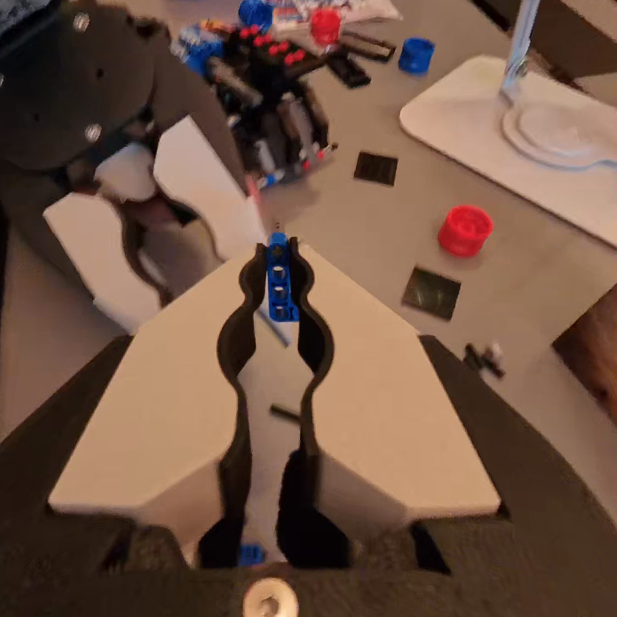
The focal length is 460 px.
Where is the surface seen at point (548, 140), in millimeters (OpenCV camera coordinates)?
(194, -138, 386)

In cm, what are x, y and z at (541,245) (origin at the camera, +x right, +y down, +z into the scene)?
(16.3, -4.6, 33.7)

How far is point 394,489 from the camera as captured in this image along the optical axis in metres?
0.068

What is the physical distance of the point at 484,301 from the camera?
30.5cm

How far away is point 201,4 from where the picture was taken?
1.609ft

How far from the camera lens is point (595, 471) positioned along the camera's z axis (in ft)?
0.825

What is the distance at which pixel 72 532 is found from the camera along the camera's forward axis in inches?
2.33

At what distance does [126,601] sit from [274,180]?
1.020 ft

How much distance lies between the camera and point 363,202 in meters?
0.345

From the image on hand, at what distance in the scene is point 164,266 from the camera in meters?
0.294

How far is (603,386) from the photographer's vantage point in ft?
0.871

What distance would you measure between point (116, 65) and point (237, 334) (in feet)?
0.449

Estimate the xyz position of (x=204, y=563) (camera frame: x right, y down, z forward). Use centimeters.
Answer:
(-4.8, 11.5, 20.8)

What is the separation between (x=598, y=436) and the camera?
262 millimetres

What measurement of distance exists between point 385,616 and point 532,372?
25.9 centimetres
